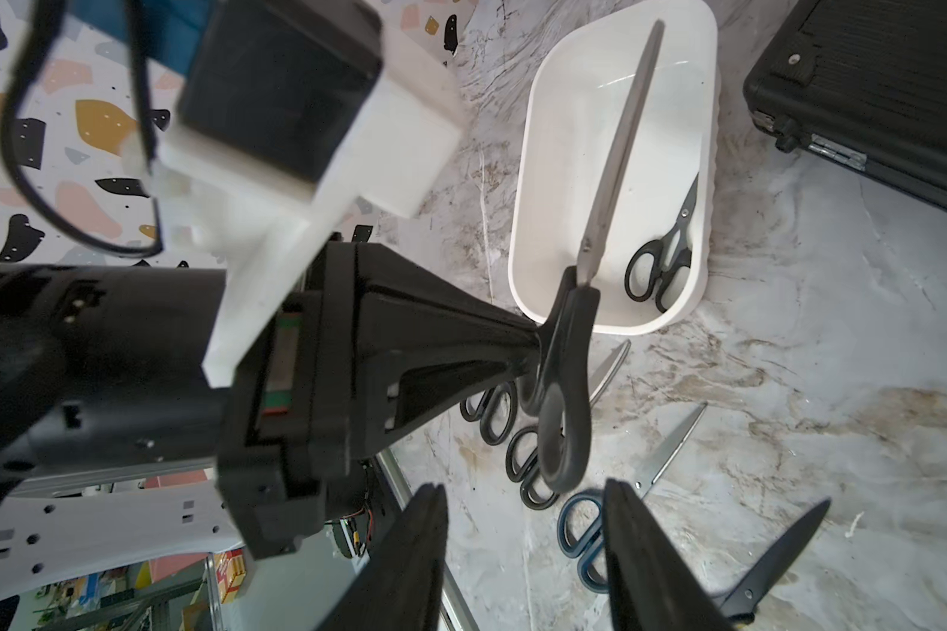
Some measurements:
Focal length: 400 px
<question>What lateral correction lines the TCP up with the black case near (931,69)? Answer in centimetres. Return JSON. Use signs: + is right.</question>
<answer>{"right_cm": 20.9}</answer>
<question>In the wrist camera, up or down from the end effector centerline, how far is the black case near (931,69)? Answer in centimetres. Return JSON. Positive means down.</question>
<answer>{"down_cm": -8.3}</answer>
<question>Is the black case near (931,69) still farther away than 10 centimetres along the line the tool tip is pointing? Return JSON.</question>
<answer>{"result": true}</answer>
